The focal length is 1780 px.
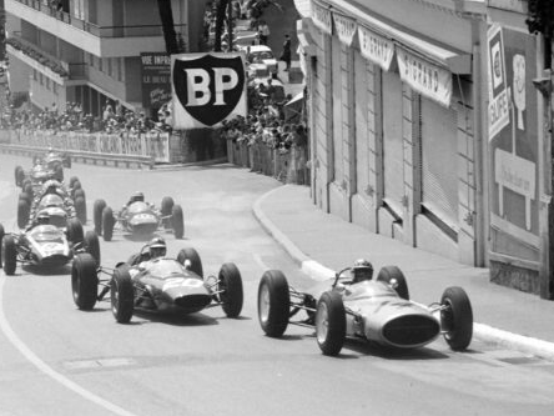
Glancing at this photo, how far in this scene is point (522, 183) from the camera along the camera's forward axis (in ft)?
78.4

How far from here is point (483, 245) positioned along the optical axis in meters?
26.6

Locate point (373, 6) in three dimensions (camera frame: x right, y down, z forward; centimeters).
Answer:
(179, -372, 3306)

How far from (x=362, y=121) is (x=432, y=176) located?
5.75 metres

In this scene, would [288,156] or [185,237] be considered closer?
[185,237]

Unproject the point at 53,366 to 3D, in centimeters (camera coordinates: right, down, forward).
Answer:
(-234, 165, 1861)

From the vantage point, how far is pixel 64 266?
94.1ft

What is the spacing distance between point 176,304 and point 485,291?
15.3 feet

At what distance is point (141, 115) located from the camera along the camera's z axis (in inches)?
3040

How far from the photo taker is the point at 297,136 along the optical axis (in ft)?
162

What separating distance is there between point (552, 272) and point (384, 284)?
399 centimetres

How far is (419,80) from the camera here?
28.2 meters

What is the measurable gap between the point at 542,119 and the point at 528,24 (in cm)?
122

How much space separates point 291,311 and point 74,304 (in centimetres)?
413

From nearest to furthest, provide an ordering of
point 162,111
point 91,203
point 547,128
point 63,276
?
point 547,128 < point 63,276 < point 91,203 < point 162,111

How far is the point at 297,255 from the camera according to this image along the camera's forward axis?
3013 centimetres

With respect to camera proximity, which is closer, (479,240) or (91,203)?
(479,240)

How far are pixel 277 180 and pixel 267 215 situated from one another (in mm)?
15251

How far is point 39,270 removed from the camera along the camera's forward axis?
2829 cm

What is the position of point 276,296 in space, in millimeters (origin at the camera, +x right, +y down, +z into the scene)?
(-7, 986, 19846)

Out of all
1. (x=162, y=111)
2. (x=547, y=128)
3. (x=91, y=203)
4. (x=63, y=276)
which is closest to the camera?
(x=547, y=128)

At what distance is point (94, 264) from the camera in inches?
896

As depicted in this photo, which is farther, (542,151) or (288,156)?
(288,156)
